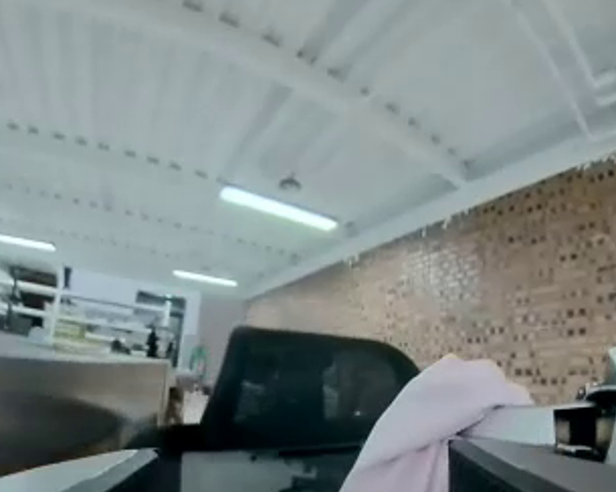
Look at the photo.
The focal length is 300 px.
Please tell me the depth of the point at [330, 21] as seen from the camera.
5.3 feet
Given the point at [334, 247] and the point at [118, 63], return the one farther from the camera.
the point at [334, 247]
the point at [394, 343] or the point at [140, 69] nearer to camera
the point at [140, 69]
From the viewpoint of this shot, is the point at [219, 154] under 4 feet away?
no
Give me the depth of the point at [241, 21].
5.4 feet
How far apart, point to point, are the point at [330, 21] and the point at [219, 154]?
5.4 feet
